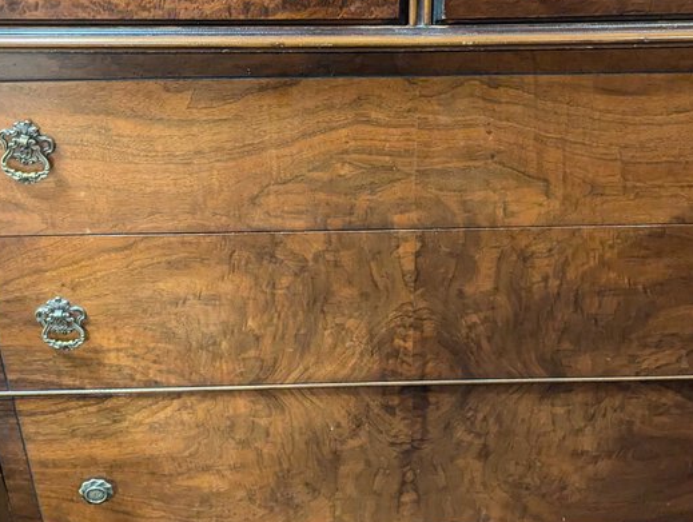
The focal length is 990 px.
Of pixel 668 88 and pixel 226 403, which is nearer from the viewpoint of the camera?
pixel 668 88

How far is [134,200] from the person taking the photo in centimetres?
111

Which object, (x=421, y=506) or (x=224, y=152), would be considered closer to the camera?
(x=224, y=152)

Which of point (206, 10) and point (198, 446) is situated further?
point (198, 446)

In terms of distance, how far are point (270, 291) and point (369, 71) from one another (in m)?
0.29

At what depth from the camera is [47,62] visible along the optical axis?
103 cm

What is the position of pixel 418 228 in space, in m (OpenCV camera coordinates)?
(0.08, -0.04, 1.14)

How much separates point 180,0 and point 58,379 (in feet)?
1.66

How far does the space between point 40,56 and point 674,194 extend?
0.71 m

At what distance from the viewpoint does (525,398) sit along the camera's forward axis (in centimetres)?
127

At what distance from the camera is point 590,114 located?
1074mm

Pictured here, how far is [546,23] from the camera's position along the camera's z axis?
3.32 feet

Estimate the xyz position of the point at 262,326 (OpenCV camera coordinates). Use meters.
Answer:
(-0.10, 0.08, 1.19)

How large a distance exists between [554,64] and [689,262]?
12.1 inches

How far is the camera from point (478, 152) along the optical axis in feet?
3.57

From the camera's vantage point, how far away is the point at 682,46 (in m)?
1.03

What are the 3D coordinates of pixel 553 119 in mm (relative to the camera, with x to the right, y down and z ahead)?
(225, -154, 1075)

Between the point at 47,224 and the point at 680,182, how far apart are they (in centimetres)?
71

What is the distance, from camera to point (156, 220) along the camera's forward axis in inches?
44.2

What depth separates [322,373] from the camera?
124 centimetres

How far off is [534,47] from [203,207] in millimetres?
400
